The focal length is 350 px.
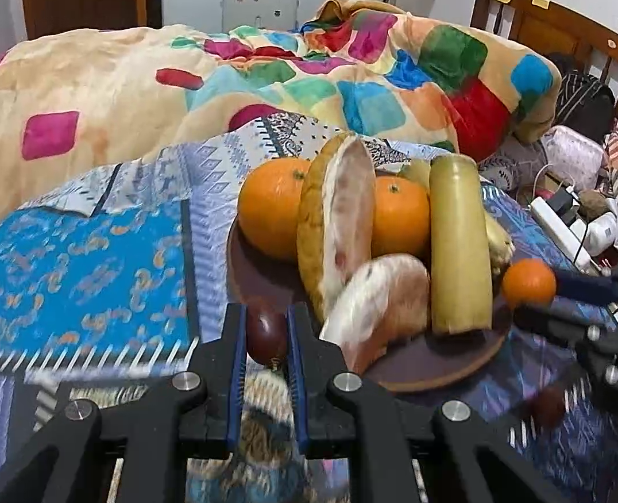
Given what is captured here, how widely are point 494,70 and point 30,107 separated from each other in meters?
0.809

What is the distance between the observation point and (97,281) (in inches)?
7.82

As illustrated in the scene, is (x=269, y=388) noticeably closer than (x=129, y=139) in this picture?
Yes

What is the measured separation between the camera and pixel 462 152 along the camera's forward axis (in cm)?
56.9

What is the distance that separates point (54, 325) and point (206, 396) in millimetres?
165

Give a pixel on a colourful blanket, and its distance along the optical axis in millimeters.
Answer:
[211, 95], 421 millimeters

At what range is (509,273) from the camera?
0.571ft

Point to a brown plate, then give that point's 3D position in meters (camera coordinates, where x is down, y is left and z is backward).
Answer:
[428,363], at (0.059, -0.064, -0.174)

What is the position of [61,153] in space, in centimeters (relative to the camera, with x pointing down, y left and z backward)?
(-12.5, 32.2, -36.7)

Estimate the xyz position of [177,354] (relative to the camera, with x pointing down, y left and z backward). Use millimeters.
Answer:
(57, 69, -176)

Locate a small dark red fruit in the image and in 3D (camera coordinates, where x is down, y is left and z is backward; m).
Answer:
[265,335], at (0.028, 0.014, -0.113)

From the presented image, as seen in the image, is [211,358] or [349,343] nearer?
[211,358]

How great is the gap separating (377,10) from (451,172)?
34.57 inches

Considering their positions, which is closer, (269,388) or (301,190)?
(269,388)

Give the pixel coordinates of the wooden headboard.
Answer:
(611, 61)

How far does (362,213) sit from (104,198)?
31.2 cm

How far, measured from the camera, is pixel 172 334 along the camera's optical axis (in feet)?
0.606

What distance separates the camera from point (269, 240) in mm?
203

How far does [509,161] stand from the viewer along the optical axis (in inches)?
25.18

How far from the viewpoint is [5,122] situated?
36.8 centimetres

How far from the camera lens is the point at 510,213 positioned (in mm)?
301
